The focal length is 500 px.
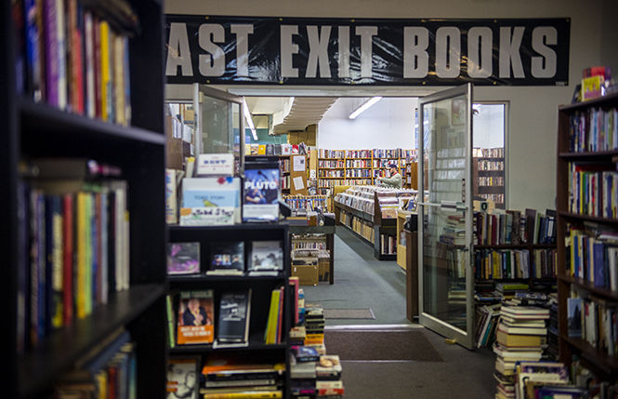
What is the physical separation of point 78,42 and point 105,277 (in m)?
0.58

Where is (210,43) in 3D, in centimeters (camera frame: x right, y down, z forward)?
(-100, -158, 510)

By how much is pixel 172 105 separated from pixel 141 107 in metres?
5.29

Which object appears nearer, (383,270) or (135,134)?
(135,134)

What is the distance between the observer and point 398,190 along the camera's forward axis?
31.4 ft

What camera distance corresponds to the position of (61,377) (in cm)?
114

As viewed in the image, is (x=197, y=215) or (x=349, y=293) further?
(x=349, y=293)

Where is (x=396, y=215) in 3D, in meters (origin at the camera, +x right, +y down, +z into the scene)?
(1.52, 0.27, 8.75)

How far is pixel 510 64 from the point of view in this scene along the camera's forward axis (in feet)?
17.4

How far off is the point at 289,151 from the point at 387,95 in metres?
5.19

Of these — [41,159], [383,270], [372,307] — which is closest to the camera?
[41,159]

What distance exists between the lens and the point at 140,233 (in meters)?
1.55

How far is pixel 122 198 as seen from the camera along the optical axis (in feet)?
4.56

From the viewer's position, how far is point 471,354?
4.45 meters

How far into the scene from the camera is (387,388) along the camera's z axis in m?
3.68

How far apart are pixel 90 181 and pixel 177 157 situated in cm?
368

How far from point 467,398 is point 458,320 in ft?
4.39

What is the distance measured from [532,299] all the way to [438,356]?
96 centimetres

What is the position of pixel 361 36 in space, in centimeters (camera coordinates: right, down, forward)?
(54, -169, 523)

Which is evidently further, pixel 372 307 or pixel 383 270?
pixel 383 270

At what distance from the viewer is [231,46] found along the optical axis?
5129 mm

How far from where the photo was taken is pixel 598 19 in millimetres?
5395

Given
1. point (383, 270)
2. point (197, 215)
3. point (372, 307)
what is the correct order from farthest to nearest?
point (383, 270)
point (372, 307)
point (197, 215)
